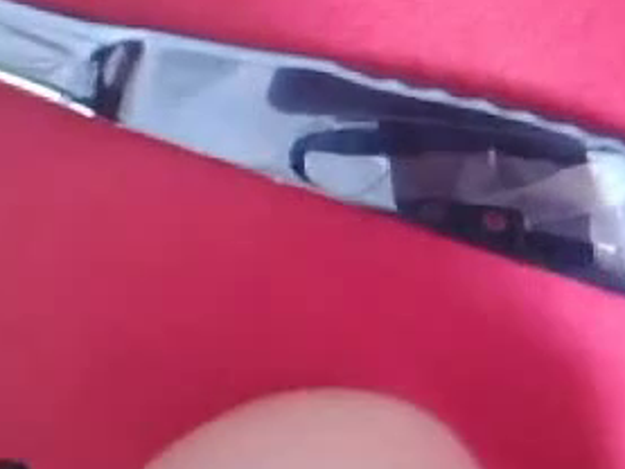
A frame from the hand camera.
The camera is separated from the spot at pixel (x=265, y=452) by 4.4 in.
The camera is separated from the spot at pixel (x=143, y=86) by 5.0 in.
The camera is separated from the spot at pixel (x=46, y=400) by 5.3 in.
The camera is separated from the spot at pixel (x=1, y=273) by 5.3 in.
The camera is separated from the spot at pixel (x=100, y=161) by 5.1 in.
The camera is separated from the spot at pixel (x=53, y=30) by 5.0 in.
